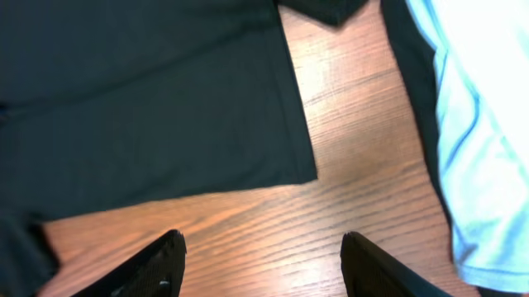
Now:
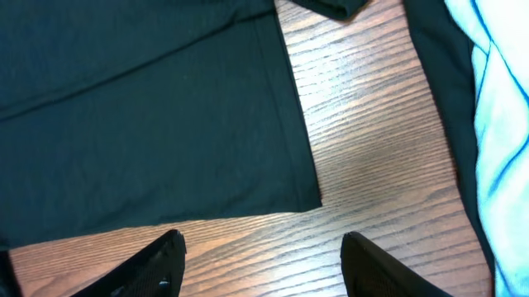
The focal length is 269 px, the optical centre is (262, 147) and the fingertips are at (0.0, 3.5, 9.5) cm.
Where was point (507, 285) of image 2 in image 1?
[460, 238]
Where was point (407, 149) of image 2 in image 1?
[385, 134]
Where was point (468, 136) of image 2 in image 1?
[431, 122]
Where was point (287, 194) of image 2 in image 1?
[289, 170]
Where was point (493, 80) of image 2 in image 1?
[449, 79]
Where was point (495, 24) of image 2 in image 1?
[451, 37]
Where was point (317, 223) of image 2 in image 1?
[314, 193]
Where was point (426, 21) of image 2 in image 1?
[400, 33]
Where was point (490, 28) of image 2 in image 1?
[447, 40]
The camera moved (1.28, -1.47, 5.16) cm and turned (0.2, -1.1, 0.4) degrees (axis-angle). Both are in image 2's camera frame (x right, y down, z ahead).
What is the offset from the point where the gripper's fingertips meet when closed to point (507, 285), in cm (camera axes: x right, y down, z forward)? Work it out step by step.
Match in image 1: (460, 238)
Lens distortion: small
With the camera's turn undone = (460, 238) rotated by (-0.2, 1.1, -0.4) degrees = (469, 239)
Shift in y = 239 − 285 = -46 px
Pixels from centre = 239 − 147 = 92 px
Depth = (focal length × move down − pixels from centre × move ahead) ÷ shift = (269 × (-1.47) − 92 × 5.16) ÷ (-46) = (-395.43 − 474.72) ÷ (-46) = -870.15 ÷ (-46) = 18.9 cm
Right of the camera ≈ 17.4 cm
Down from the camera ≈ 9.8 cm
From the fingertips = (right, down, depth) − fingertips = (17.4, 9.8, 18.9) − (0.0, 3.5, 9.5) = (17.4, 6.3, 9.4) cm
Is that point where the fingertips would close? no
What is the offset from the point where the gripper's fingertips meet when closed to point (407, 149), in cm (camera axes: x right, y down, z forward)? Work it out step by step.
Match in image 1: (385, 134)
Lens distortion: small
With the camera's turn undone = (385, 134) rotated by (-0.2, 1.1, -0.4) degrees = (391, 134)
Shift in x = 391 − 407 = -16 px
Pixels from centre = 391 − 262 = 129 px
Depth = (focal length × move right − pixels from centre × move ahead) ÷ shift = (269 × 1.28 − 129 × 5.16) ÷ (-16) = (344.32 − 665.64) ÷ (-16) = -321.32 ÷ (-16) = 20.1 cm
Right of the camera = (x − centre x) × depth ÷ focal length = (407 − 262) × 20.1 ÷ 269 = 10.8 cm
Down from the camera = (y − centre y) × depth ÷ focal length = (149 − 147) × 20.1 ÷ 269 = 0.1 cm
From the fingertips = (right, down, depth) − fingertips = (10.8, 0.1, 20.1) − (0.0, 3.5, 9.5) = (10.8, -3.4, 10.6) cm
Is that point where the fingertips would close? no
